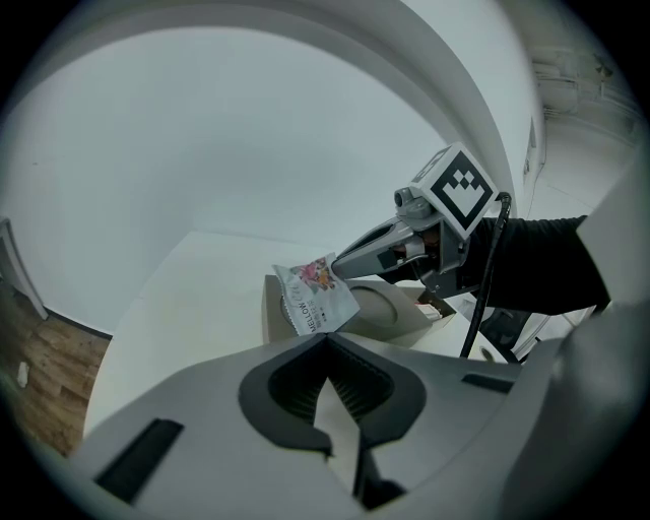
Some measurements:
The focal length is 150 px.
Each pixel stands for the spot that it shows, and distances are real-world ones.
> I want to know how far pixel (374, 338) is from pixel (224, 328). A rough figure will do. Reply in plain English.
It comes to 19 cm.
> Of the two, pixel (451, 326) and pixel (444, 174), which is closest to the camera? Reply in plain English.
Pretty sure it's pixel (444, 174).
> Which has the lower depth value, pixel (427, 275) or pixel (445, 168)? Reply in plain English.
Pixel (445, 168), it seems.
> Does the camera see pixel (224, 328) from a shorter distance than pixel (393, 151)? Answer yes or no.
Yes.
> depth of pixel (374, 338)
A rough figure will do. Reply in plain English.
The camera is 16 cm from pixel (374, 338).
